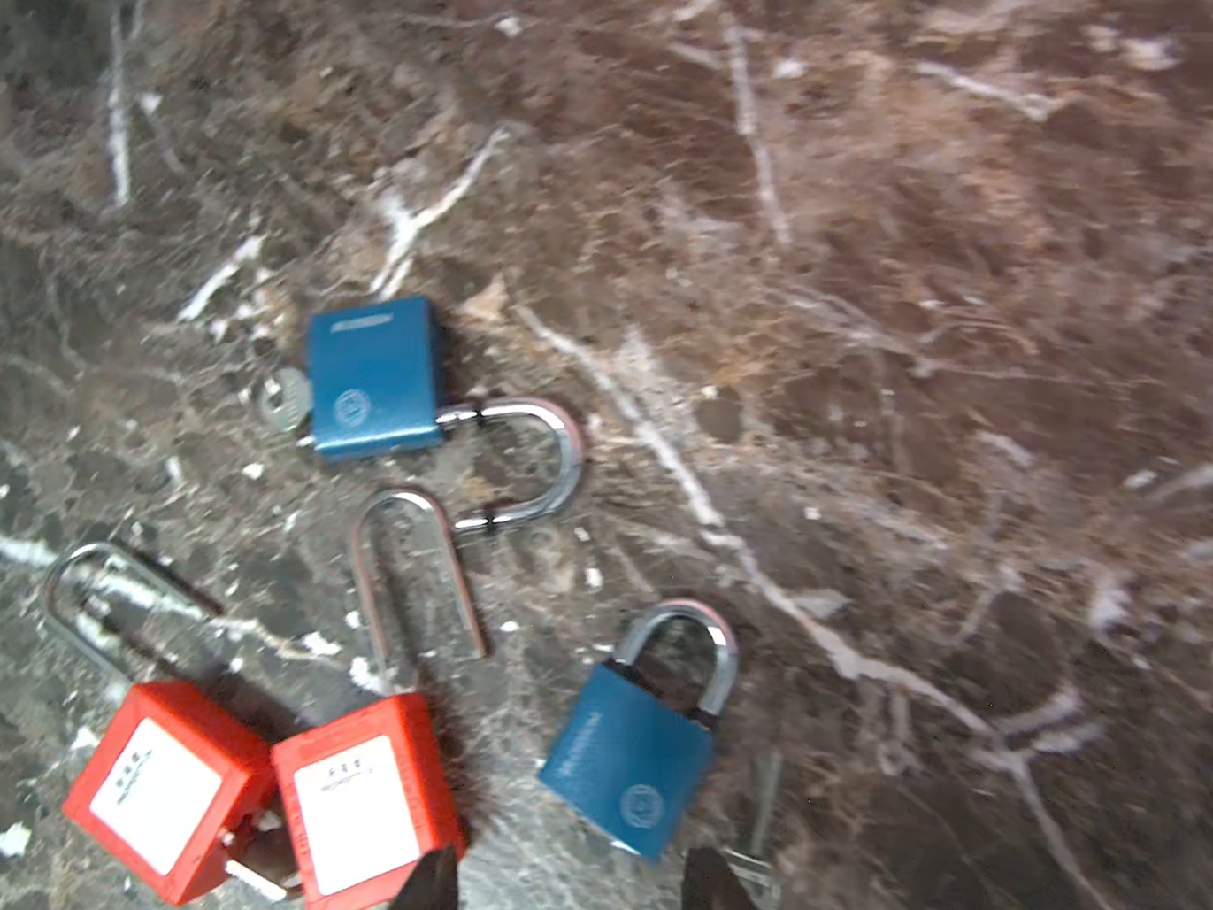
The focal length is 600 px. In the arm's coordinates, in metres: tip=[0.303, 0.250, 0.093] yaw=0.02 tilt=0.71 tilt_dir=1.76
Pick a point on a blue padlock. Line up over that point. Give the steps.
Blue padlock: at (633, 752)
Spot straight below the gripper: (591, 803)
Offset right in the picture ~ 0.011 m
Offset up in the picture ~ 0.012 m
Picture right, in the arm's axes = (cos(yaw), sin(yaw)) = (cos(0.02), sin(0.02)) = (1.000, 0.020)
Picture up, in the arm's axes = (-sin(yaw), cos(yaw)) = (-0.020, 1.000)
Move = offset right * picture right + offset up * picture up = 0.011 * (1.000, 0.020) + 0.012 * (-0.020, 1.000) = (0.011, 0.012) m
New position = tip + move = (0.303, 0.250) + (0.011, 0.012) = (0.314, 0.262) m
Distance to move = sqrt(0.011**2 + 0.012**2) = 0.016 m
Lined up already (within 0.02 m)? 0.016 < 0.02, so yes
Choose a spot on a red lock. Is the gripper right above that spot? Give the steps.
Red lock: at (367, 797)
Spot straight below the gripper: (591, 803)
Offset right in the picture ~ -0.059 m
Offset up in the picture ~ 0.001 m
Picture right, in the arm's axes = (cos(yaw), sin(yaw)) = (cos(0.02), sin(0.02)) = (1.000, 0.020)
Picture up, in the arm's axes = (-sin(yaw), cos(yaw)) = (-0.020, 1.000)
Move = offset right * picture right + offset up * picture up = -0.059 * (1.000, 0.020) + 0.001 * (-0.020, 1.000) = (-0.059, 0.000) m
New position = tip + move = (0.303, 0.250) + (-0.059, 0.000) = (0.244, 0.250) m
Distance to move = sqrt((-0.059)**2 + 0.000**2) = 0.059 m
Lined up (within 0.02 m)? 0.059 >= 0.02, so no
